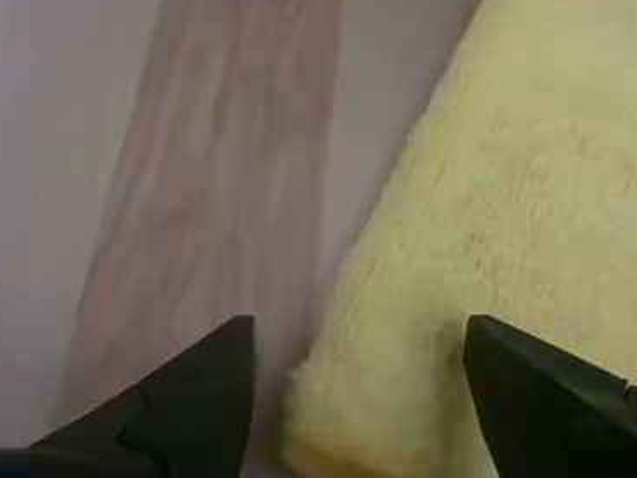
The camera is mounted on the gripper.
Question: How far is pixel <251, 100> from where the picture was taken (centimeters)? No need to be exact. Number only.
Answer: 14

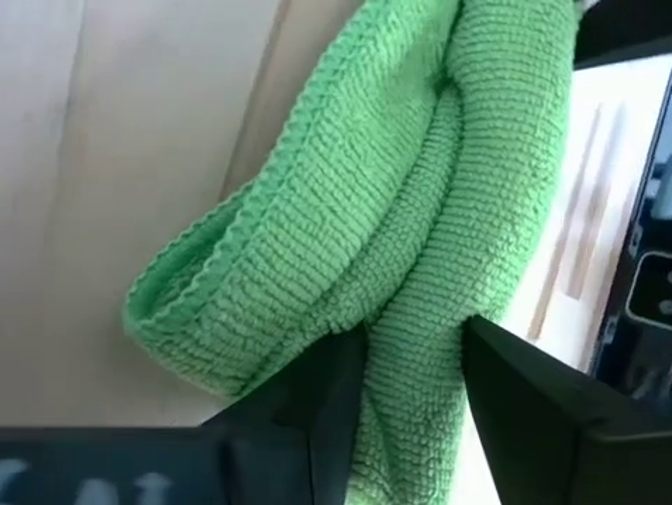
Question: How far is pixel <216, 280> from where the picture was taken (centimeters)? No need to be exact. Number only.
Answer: 8

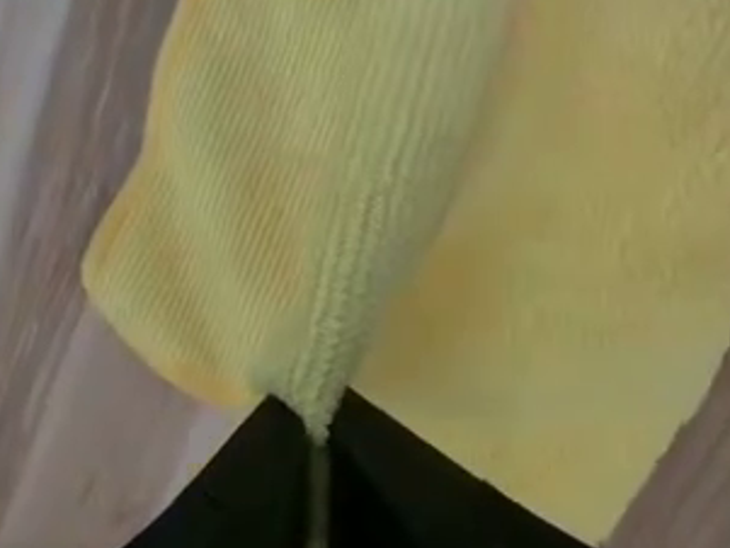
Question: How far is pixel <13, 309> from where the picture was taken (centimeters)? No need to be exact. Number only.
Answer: 22

